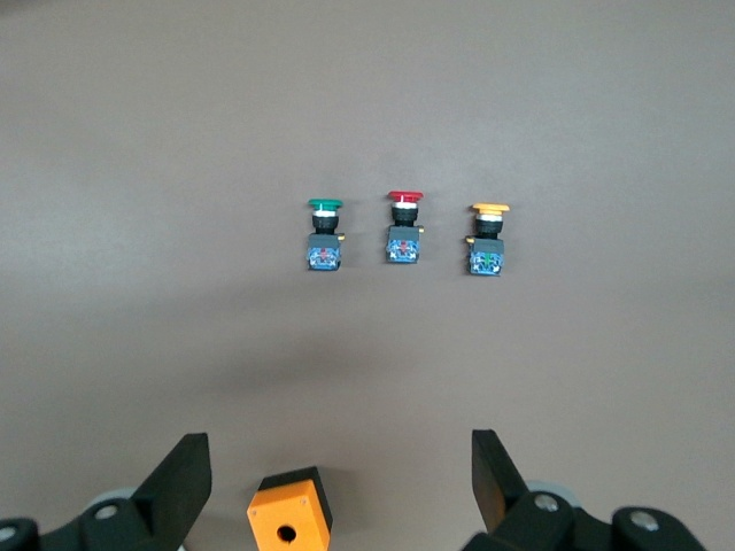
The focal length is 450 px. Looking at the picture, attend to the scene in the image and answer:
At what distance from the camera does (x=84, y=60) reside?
0.500 metres

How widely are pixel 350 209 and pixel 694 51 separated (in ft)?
1.319

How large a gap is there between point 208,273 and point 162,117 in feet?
0.608

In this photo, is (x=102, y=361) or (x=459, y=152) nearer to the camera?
(x=459, y=152)

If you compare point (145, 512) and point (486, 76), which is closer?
point (145, 512)

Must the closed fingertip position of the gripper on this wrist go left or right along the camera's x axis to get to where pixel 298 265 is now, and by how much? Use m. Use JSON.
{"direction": "left", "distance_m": 0.073}

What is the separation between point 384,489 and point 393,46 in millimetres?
517

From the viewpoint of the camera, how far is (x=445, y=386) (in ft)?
1.719

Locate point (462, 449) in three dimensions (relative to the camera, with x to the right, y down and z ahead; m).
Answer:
(0.111, 0.207, 0.532)

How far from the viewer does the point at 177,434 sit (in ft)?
1.796

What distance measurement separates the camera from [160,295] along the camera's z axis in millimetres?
528

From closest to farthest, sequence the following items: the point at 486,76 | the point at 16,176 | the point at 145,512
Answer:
the point at 145,512
the point at 486,76
the point at 16,176

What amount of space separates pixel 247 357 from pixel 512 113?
1.353ft

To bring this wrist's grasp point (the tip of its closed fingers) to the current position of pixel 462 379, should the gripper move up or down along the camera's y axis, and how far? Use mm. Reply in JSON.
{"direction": "down", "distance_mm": 60}

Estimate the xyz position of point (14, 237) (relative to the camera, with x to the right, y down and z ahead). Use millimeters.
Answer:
(-427, -48, 528)

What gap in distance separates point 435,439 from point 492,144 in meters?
0.349

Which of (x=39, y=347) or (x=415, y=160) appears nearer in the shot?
(x=415, y=160)

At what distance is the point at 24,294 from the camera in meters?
0.535

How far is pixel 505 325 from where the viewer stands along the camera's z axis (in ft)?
1.680

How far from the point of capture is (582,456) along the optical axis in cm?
52.6

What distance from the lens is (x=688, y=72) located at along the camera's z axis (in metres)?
0.470

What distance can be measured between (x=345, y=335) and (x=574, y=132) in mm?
343

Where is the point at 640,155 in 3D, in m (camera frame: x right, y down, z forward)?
(0.296, -0.134, 0.483)

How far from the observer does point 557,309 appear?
50.7 cm

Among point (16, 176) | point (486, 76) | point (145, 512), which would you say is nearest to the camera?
point (145, 512)

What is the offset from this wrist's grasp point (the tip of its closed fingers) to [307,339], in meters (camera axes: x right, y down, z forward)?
(-0.064, 0.013, 0.362)

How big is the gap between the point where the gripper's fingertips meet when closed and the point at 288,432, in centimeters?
40.8
